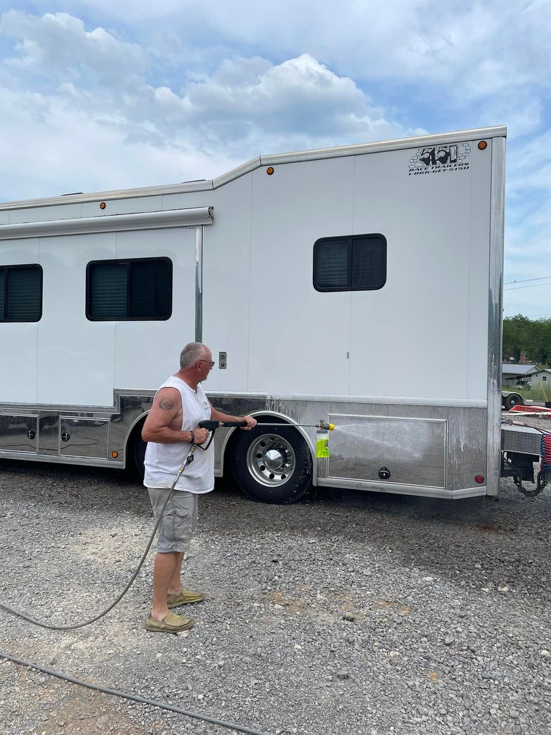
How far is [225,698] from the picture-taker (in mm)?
2525

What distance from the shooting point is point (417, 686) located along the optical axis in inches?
103

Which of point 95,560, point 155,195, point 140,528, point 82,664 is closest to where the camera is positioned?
point 82,664

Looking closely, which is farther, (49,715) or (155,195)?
(155,195)

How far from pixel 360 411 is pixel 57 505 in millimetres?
3230

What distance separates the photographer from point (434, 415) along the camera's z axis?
4.90 metres

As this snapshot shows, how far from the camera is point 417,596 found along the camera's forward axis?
359cm

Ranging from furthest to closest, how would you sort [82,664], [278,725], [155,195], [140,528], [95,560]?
[155,195], [140,528], [95,560], [82,664], [278,725]

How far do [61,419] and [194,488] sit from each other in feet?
11.5

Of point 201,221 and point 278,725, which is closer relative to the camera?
point 278,725

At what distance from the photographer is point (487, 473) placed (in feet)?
15.6

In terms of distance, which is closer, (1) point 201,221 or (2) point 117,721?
(2) point 117,721

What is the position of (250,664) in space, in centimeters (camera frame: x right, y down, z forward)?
(-13, 151, 280)

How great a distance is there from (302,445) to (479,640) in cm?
264

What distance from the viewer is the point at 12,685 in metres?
2.62

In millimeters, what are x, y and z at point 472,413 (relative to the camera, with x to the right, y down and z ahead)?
(1715, 397, 4781)

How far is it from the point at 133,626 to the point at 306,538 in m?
1.83

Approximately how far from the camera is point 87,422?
19.9ft

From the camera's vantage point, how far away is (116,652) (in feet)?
9.51

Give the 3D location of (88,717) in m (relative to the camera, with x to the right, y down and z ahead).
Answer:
(-0.82, 1.53, 2.39)

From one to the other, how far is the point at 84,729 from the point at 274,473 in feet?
11.1

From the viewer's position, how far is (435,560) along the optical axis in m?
4.20

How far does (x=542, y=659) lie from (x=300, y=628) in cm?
129
